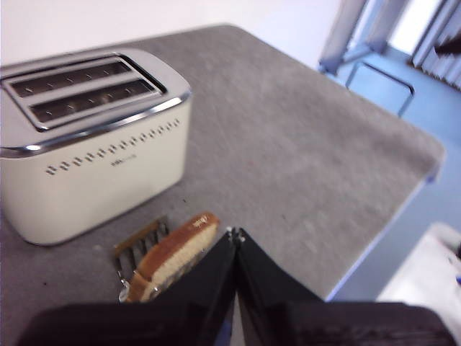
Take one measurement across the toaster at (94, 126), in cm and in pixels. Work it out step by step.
Physical span ≈ 23.7 cm
Edge pixels: (91, 51), (100, 223)
Apparent span = √((100 − 91)² + (223 − 51)²) = 172 px
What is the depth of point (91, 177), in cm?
38.4
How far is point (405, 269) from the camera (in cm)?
52.3
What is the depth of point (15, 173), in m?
0.326
